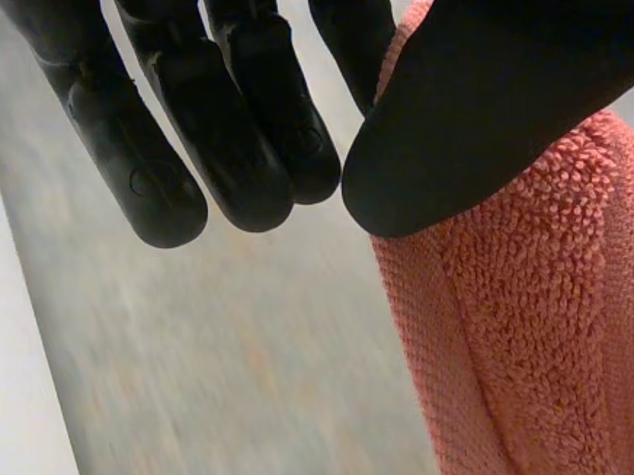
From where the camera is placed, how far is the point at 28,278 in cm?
71.2

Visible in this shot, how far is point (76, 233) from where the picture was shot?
0.737 meters

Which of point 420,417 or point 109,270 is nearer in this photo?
point 420,417

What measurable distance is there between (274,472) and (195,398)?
119 mm

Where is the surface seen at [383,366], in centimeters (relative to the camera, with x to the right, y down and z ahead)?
(7.2, 14.1, 62.0)

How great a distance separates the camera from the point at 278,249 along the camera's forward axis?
0.694 metres

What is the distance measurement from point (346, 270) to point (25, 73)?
0.594m

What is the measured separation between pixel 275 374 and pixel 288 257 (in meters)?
0.140

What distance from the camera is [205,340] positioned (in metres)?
0.656

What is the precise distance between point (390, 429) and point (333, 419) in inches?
2.37

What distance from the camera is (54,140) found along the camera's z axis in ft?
2.641

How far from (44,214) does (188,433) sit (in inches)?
14.07

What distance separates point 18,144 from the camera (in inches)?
31.86

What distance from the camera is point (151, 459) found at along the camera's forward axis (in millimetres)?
606

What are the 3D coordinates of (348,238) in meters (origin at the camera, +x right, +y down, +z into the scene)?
(0.038, 0.002, 0.691)

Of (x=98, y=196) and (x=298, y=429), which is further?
(x=98, y=196)

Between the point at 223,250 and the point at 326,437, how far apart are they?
254mm

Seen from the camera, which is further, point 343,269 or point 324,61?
point 324,61

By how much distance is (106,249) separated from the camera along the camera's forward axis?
72.1cm

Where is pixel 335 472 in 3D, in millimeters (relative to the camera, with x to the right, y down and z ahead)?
(19, 240, 579)

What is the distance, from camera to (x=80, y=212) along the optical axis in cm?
74.9
